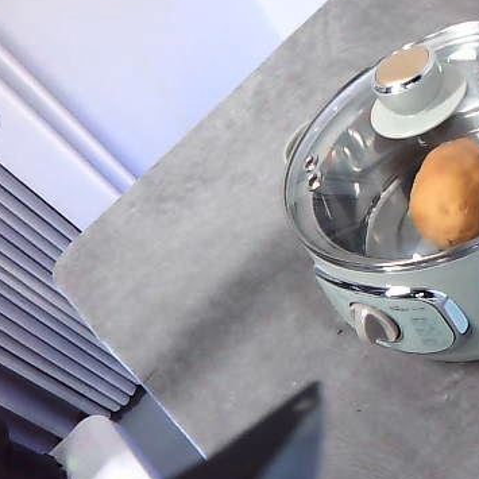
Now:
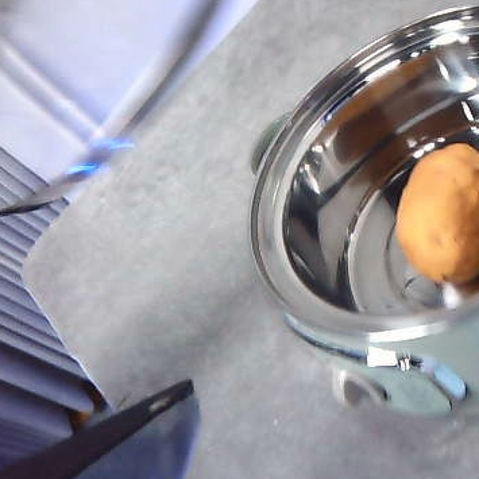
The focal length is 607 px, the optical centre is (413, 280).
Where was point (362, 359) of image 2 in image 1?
[381, 293]
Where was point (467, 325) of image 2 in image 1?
[470, 259]
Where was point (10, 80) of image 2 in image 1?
[39, 115]
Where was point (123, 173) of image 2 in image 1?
[153, 186]
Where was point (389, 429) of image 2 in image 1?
[397, 384]
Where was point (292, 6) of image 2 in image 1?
[313, 48]
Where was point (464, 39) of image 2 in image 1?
[470, 54]
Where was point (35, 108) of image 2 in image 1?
[60, 142]
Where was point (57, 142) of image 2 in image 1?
[77, 175]
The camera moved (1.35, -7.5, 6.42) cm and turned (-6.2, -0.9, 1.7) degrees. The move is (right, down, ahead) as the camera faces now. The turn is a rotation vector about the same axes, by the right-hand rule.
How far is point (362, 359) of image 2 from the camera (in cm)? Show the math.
In image 1: (381, 293)
Lens distortion: small
Without the rotation = (381, 293) rotated by (6.2, 0.9, -1.7) degrees = (390, 228)
Parallax in y = 228 − 359 = -131 px
Pixels from centre = 228 − 280 = -52 px
Depth = (focal length × move down − pixels from centre × move ahead) / parallax = (607 × (-7.5) − (-52) × 6.42) / (-131) = (-4552.5 − (-333.84)) / (-131) = -4218.66 / (-131) = 32.2 cm
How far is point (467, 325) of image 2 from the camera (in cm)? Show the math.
In image 1: (470, 259)
Lens distortion: small
Without the rotation = (470, 259) rotated by (6.2, 0.9, -1.7) degrees = (479, 191)
Parallax in y = 191 − 325 = -134 px
Pixels from centre = 191 − 280 = -89 px
Depth = (focal length × move down − pixels from centre × move ahead) / parallax = (607 × (-7.5) − (-89) × 6.42) / (-134) = (-4552.5 − (-571.38)) / (-134) = -3981.12 / (-134) = 29.7 cm
